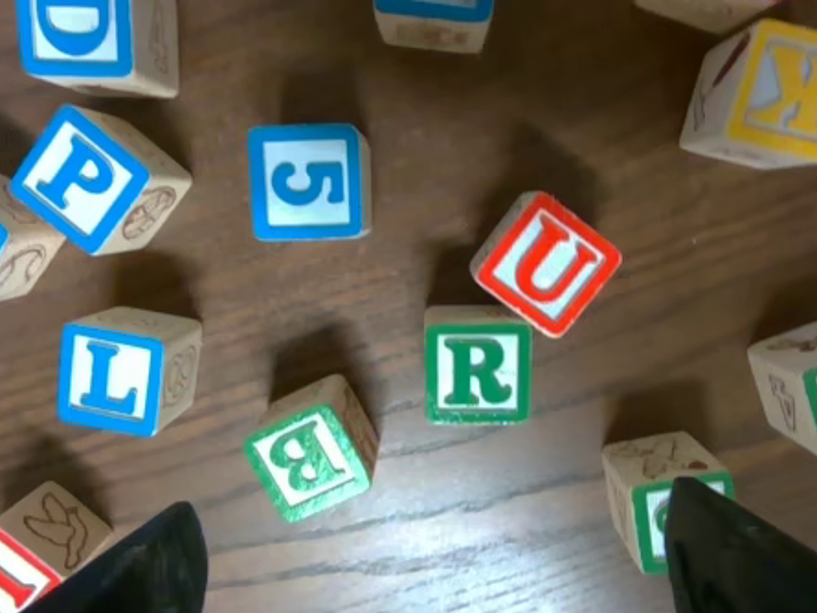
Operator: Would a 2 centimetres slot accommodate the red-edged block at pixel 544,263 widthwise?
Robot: no
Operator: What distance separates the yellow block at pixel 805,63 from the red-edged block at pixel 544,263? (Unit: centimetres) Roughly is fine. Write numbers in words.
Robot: eight centimetres
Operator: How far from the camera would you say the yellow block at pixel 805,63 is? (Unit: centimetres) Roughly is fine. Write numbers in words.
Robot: fifteen centimetres
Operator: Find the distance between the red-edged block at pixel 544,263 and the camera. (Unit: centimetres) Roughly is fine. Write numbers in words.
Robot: sixteen centimetres
